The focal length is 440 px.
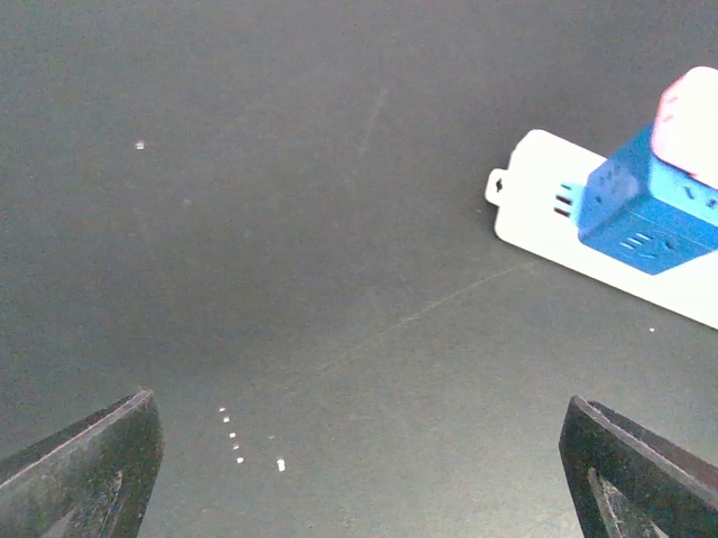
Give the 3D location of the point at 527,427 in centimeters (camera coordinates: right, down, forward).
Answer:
(9.7, 9.0, 25.5)

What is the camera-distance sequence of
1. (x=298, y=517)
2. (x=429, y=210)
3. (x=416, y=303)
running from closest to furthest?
(x=298, y=517) → (x=416, y=303) → (x=429, y=210)

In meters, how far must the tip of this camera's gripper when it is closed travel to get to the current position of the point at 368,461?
0.15

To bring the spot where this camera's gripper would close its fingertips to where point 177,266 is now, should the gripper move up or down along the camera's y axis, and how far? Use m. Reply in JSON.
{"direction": "up", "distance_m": 0.037}

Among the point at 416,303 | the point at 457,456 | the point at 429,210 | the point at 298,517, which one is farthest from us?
the point at 429,210

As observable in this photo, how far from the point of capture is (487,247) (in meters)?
0.29

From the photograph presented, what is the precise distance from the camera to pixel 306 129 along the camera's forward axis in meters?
0.30

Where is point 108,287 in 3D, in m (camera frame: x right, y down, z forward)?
(-0.136, 0.008, 0.236)

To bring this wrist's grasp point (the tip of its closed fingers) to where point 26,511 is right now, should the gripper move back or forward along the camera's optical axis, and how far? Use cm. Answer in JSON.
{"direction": "back", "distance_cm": 3.7}

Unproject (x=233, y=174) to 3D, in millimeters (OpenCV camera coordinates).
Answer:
(-79, -61, 275)

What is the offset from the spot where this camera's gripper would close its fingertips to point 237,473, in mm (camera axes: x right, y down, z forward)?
(-62, 67, 122)

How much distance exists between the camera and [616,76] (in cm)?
38.2

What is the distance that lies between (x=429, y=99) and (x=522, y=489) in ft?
0.88

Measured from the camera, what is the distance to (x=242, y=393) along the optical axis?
9.09 inches

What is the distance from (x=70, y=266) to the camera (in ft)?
0.78

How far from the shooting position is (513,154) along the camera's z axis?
0.31 metres

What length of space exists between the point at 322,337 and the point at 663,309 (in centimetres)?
23.9

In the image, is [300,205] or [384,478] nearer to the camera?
[384,478]

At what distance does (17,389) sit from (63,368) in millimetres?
21

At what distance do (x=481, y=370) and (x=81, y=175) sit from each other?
0.26m

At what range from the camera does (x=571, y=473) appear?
90 millimetres

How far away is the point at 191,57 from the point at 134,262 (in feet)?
0.50

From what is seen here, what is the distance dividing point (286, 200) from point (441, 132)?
127 millimetres

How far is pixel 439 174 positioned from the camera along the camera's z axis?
1.003 ft

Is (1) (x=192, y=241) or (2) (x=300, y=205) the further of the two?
(2) (x=300, y=205)

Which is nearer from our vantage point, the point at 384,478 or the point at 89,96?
the point at 384,478

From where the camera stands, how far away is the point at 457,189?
304 mm
